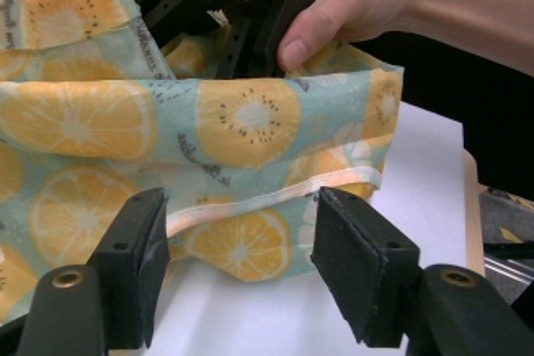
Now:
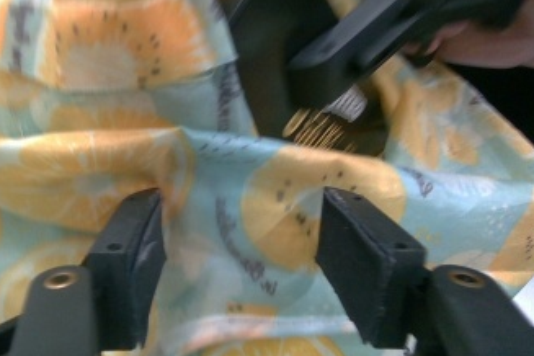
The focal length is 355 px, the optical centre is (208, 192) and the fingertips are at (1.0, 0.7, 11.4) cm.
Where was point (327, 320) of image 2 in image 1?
[267, 197]
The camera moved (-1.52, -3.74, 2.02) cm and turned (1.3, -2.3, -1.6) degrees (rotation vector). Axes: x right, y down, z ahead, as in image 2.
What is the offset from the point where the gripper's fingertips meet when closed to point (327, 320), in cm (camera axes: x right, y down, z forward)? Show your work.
Match in image 1: (267, 197)
Lens distortion: small
Corrected for the turn = (267, 197) rotated by (-1.3, 2.3, 1.6) degrees = (282, 207)
Disparity in y = 207 - 320 = -113 px
Pixels from centre = 207 - 192 = 15 px
Depth = (focal length × move down - pixels from centre × move ahead) / disparity = (355 × (-3.74) - 15 × 2.02) / (-113) = (-1327.7 - 30.3) / (-113) = -1358 / (-113) = 12.0 cm
Right of the camera = (x - centre x) × depth / focal length = (327 - 208) × 12.0 / 355 = 4.0 cm
Down from the camera = (y - centre y) × depth / focal length = (320 - 192) × 12.0 / 355 = 4.3 cm
Offset = (right, down, depth) - fingertips = (4.0, 4.3, 12.0) - (1.0, 0.7, 11.4) = (3.0, 3.6, 0.6) cm
Would the fingertips close on that exact spot? no
